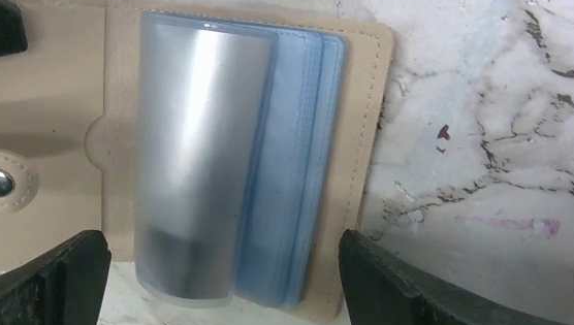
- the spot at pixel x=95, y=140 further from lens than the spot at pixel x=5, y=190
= Yes
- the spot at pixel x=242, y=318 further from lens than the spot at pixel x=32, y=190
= Yes
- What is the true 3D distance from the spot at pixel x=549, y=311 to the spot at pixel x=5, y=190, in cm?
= 16.7
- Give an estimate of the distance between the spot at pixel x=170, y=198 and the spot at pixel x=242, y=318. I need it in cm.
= 6.8
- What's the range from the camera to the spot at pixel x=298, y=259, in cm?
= 15.3
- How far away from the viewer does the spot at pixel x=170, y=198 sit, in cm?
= 13.9
